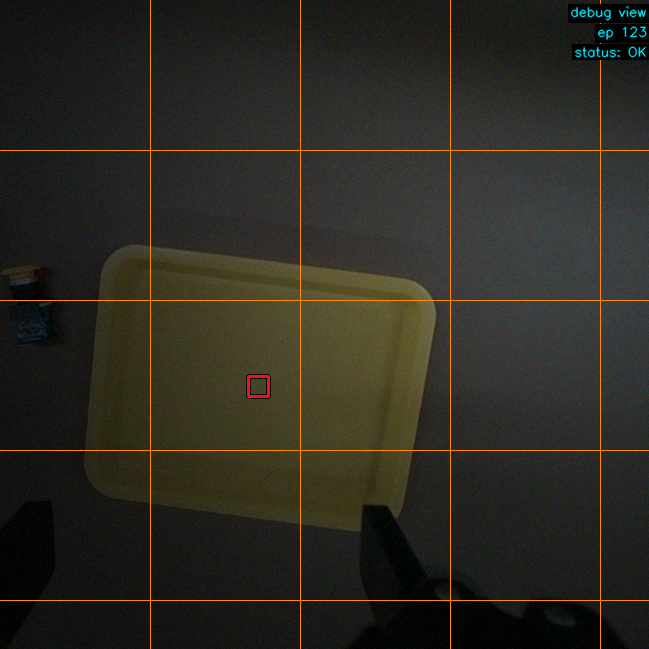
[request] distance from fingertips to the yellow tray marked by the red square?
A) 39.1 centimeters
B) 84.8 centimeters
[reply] A)
